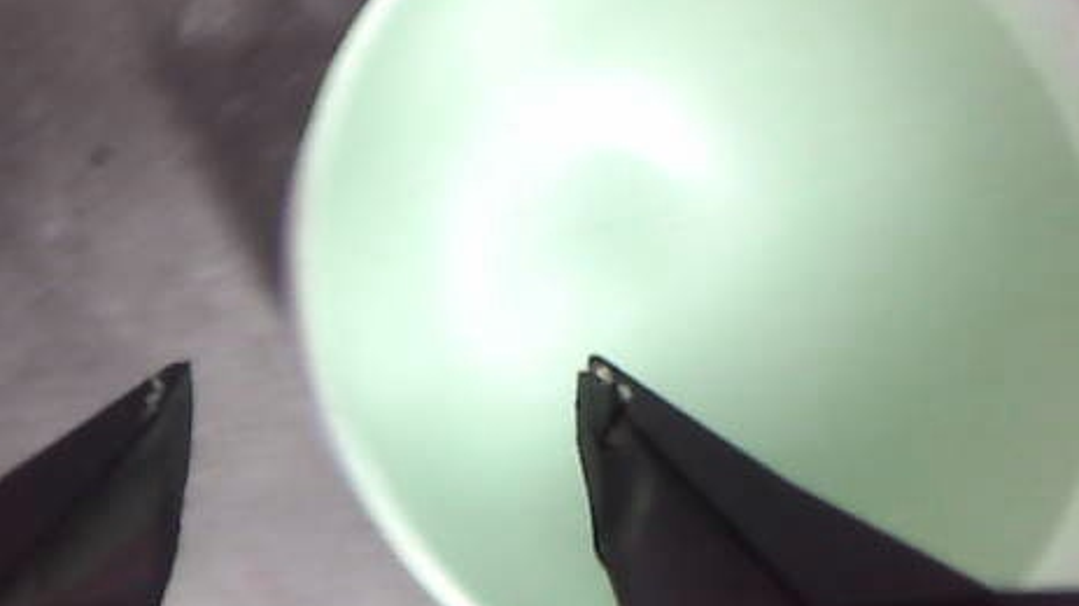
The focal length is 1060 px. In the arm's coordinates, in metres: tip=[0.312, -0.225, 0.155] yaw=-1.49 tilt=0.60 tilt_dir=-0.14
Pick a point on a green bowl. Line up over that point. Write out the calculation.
Green bowl: pixel (697, 224)
Where the gripper would land: (309, 408)
Offset right in the picture ~ 0.101 m
Offset up in the picture ~ 0.047 m
Picture right, in the arm's axes = (cos(yaw), sin(yaw)) = (cos(-1.49), sin(-1.49)) = (0.081, -0.997)
Picture up, in the arm's axes = (-sin(yaw), cos(yaw)) = (0.997, 0.081)
Move = offset right * picture right + offset up * picture up = 0.101 * (0.081, -0.997) + 0.047 * (0.997, 0.081) = (0.055, -0.097) m
Goal = tip + move = (0.312, -0.225) + (0.055, -0.097) = (0.367, -0.322) m
Distance to move = sqrt(0.055**2 + (-0.097)**2) = 0.112 m
Lined up to begin with (within 0.02 m)? 0.112 >= 0.02, so no
